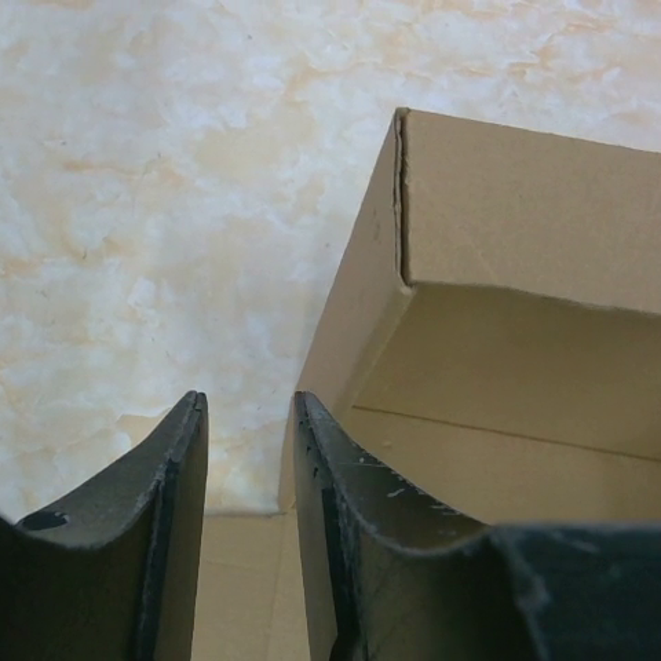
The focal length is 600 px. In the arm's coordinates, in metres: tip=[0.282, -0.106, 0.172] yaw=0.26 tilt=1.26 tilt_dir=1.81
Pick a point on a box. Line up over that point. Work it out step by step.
Box: at (635, 430)
Going straight down, the gripper lands at: (227, 490)
Gap right in the image ≈ 0.184 m
Gap up in the image ≈ 0.022 m
Image right, in the arm's axes = (cos(yaw), sin(yaw)) = (cos(0.26), sin(0.26)) = (0.966, 0.257)
Image up, in the arm's axes = (-sin(yaw), cos(yaw)) = (-0.257, 0.966)
Move = gap right × image right + gap up × image up = 0.184 × (0.966, 0.257) + 0.022 × (-0.257, 0.966) = (0.172, 0.069) m
Goal = tip + move = (0.282, -0.106) + (0.172, 0.069) = (0.454, -0.037) m
Length of the move = √(0.172² + 0.069²) = 0.185 m
Lined up to begin with (within 0.02 m)? 0.185 ≥ 0.02, so no
